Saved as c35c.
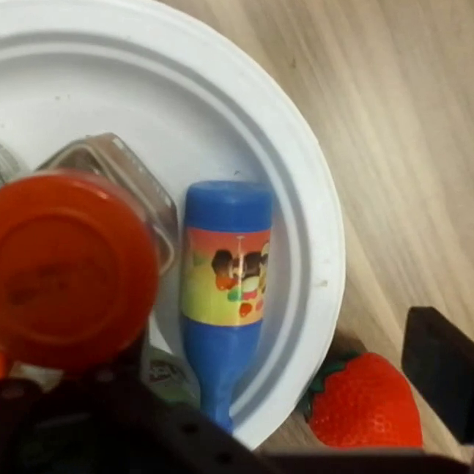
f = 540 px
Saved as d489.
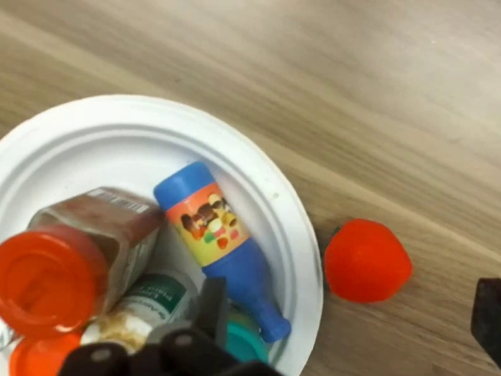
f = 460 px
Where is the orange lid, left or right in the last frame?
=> left
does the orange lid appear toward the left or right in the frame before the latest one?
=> left
